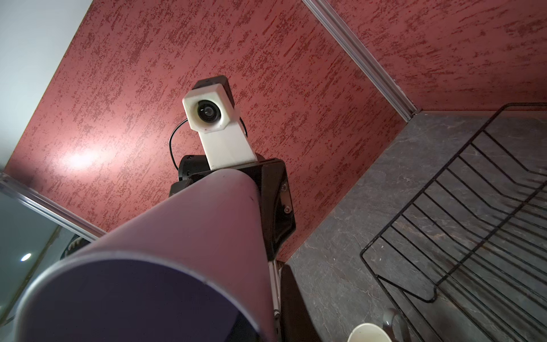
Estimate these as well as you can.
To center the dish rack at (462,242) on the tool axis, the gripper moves 34.8 centimetres to the right and 18.2 centimetres down.
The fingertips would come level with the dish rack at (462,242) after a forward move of 18.4 centimetres.
